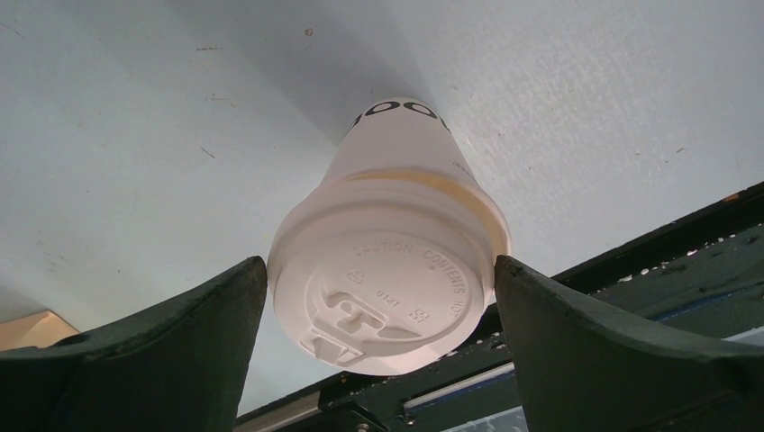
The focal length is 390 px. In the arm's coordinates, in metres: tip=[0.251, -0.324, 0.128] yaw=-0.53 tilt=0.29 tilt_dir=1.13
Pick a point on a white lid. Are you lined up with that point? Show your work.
White lid: at (388, 288)
Going straight down, the gripper lands at: (380, 263)
Offset right in the picture: about 0.004 m
Offset up in the picture: about 0.001 m
Picture right, in the arm's axes = (cos(yaw), sin(yaw)) = (cos(-0.53), sin(-0.53)) = (0.863, -0.506)
Picture up, in the arm's axes = (-sin(yaw), cos(yaw)) = (0.506, 0.863)
Move = offset right * picture right + offset up * picture up = 0.004 * (0.863, -0.506) + 0.001 * (0.506, 0.863) = (0.004, -0.001) m
Target = tip + move = (0.251, -0.324) + (0.004, -0.001) = (0.255, -0.325) m
Distance to move = sqrt(0.004^2 + (-0.001)^2) = 0.004 m
Lined up (within 0.02 m)? 0.004 < 0.02, so yes
